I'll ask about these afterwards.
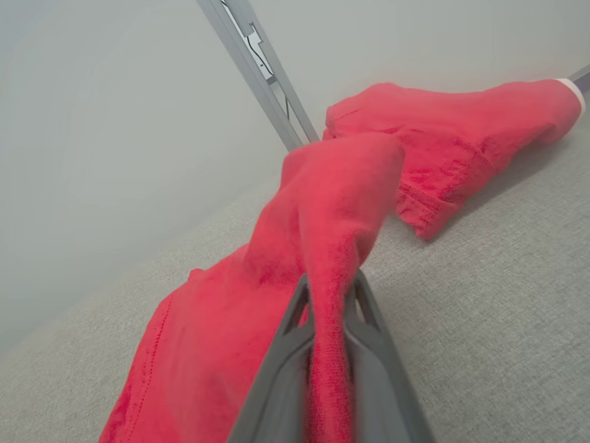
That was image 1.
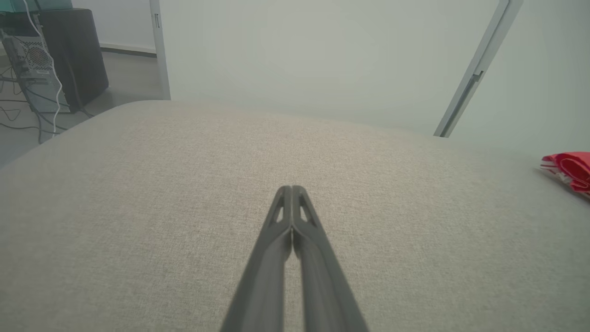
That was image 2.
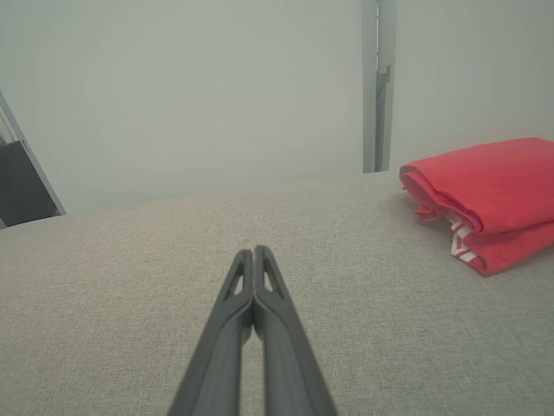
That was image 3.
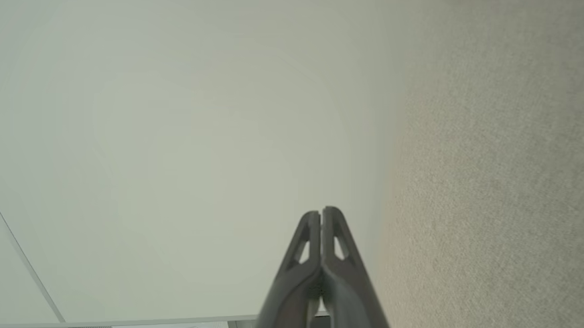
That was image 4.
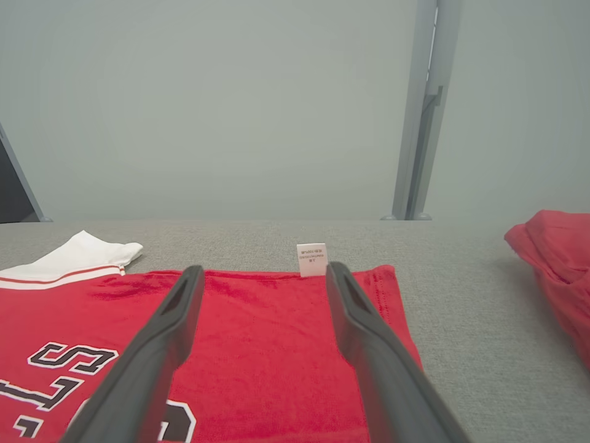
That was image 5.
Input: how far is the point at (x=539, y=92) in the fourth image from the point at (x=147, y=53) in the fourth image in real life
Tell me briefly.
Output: Looks like 57.9 cm.
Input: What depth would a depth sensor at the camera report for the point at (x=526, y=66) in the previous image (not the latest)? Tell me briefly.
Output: Looks like 16.1 cm.
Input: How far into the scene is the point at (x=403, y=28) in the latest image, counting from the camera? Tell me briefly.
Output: Maybe 57.0 cm.
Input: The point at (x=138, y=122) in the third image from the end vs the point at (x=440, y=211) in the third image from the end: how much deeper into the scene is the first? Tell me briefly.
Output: Around 45.3 cm, I think.
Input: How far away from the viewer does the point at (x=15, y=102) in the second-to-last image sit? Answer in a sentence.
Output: It's roughly 62.4 cm from the lens.
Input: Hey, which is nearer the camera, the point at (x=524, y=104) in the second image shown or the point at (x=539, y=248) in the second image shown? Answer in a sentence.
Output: The point at (x=539, y=248) in the second image shown sits closer.
